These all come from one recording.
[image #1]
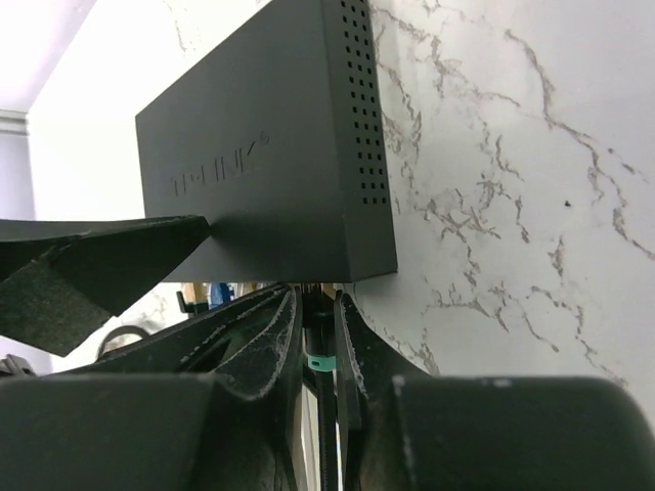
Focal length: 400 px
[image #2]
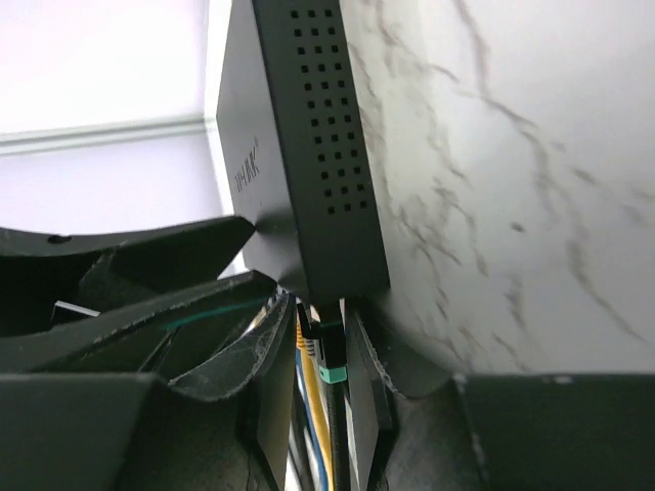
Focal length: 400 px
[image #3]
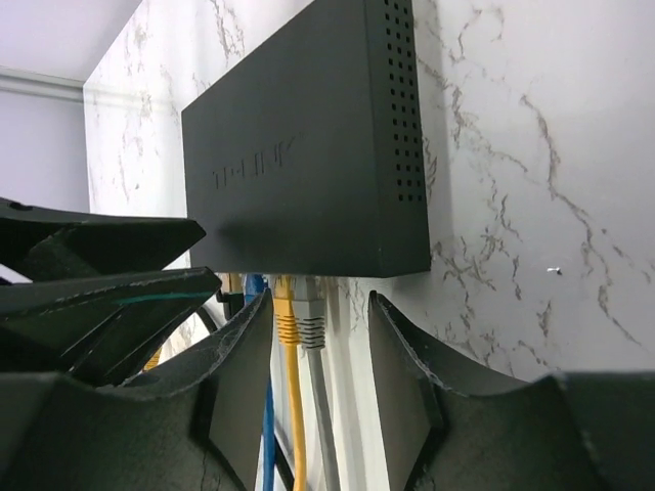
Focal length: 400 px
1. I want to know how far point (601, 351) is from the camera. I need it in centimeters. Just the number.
10.2
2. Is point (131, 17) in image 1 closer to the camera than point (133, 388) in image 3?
no
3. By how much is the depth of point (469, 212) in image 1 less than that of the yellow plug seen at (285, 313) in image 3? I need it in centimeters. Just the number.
6.2
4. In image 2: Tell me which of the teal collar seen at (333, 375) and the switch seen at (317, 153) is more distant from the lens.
teal collar
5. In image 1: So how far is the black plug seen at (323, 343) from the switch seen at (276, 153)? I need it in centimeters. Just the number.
7.0
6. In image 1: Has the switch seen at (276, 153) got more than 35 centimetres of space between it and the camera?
no
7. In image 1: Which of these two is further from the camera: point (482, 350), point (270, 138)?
point (270, 138)
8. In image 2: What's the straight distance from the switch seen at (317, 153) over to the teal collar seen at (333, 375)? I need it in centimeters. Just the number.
8.1
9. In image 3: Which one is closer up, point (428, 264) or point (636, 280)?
point (636, 280)
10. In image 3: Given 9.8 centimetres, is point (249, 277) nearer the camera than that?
no
